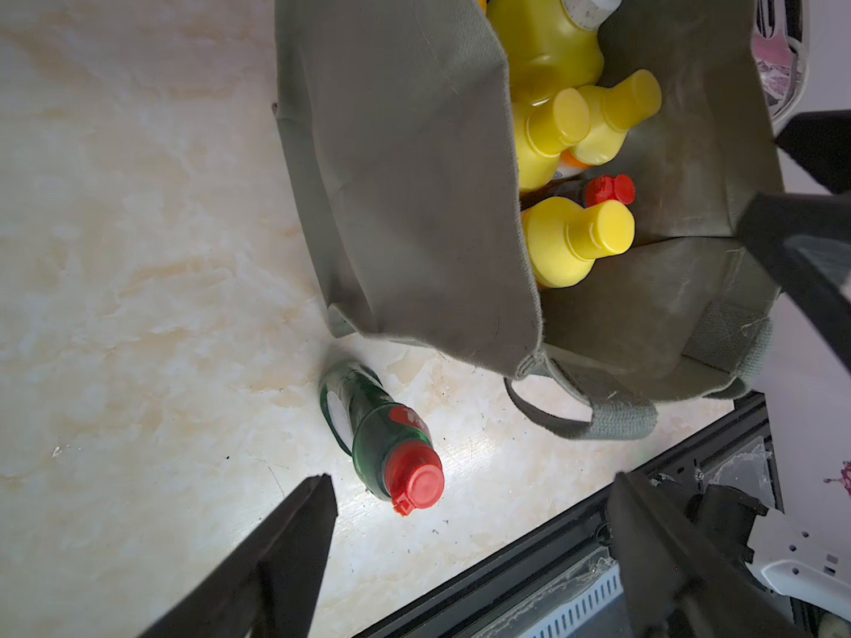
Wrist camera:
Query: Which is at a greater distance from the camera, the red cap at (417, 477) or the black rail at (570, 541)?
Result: The black rail.
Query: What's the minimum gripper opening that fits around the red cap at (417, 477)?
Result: 3.1 centimetres.
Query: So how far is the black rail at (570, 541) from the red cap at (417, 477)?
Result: 39.1 centimetres.
